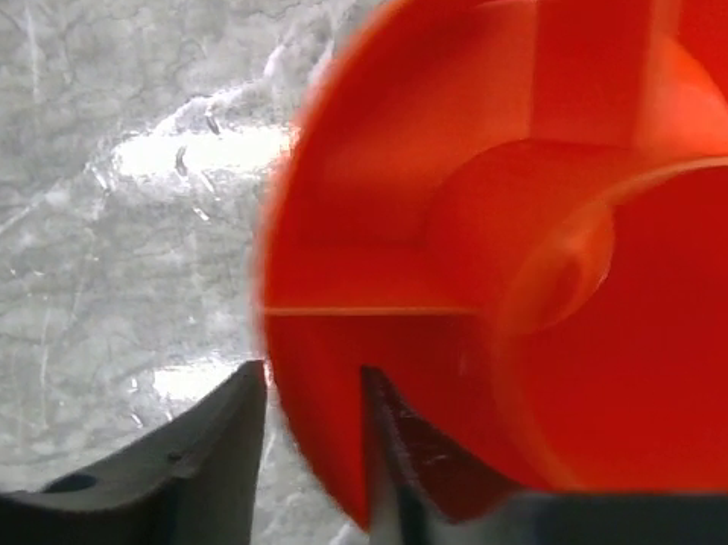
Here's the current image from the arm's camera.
1. Okay, the spot at (82, 434) versus the spot at (67, 26): which one's closer to the camera?
the spot at (67, 26)
2. depth from camera for the spot at (94, 135)
0.202 metres
3. Quick one: depth of the spot at (122, 544)?
0.058 metres
